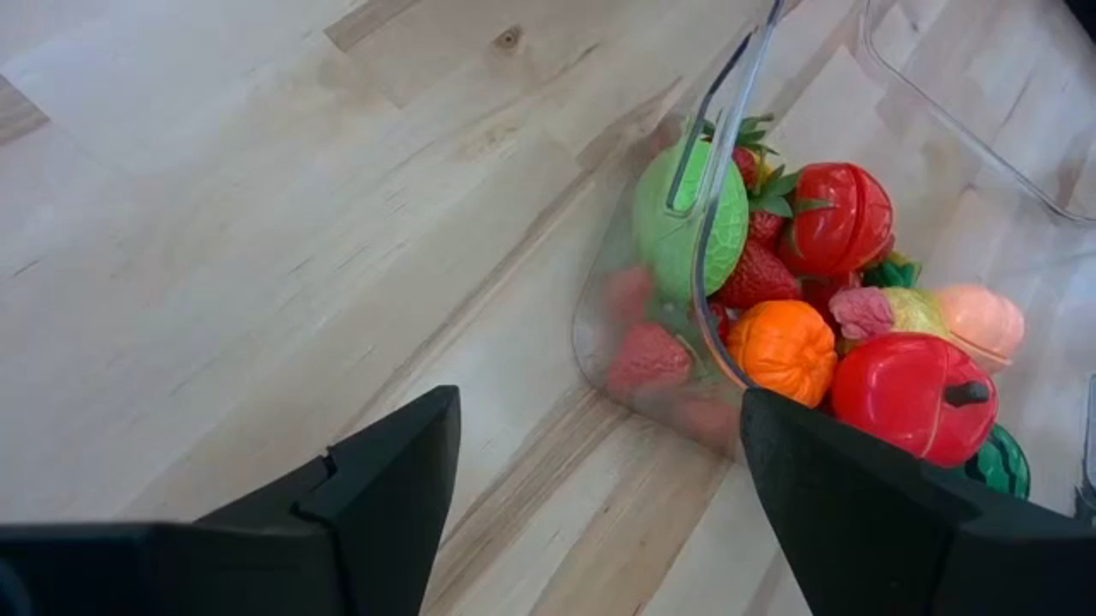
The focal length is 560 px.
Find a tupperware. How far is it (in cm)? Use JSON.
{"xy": [1002, 240], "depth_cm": 38.2}
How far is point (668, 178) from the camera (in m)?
0.229
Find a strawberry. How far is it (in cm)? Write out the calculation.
Location: (653, 361)
Opposite edges: (608, 369), (684, 346)
Size in pixels = √((684 − 608)² + (369 − 346)²) = 79 px
Actual size ≈ 3.3 cm
Depth = focal length × actual size ÷ size in pixels = 560 × 3.3 ÷ 79 = 23.4 cm
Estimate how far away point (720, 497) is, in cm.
25.7
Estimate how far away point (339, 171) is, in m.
0.218
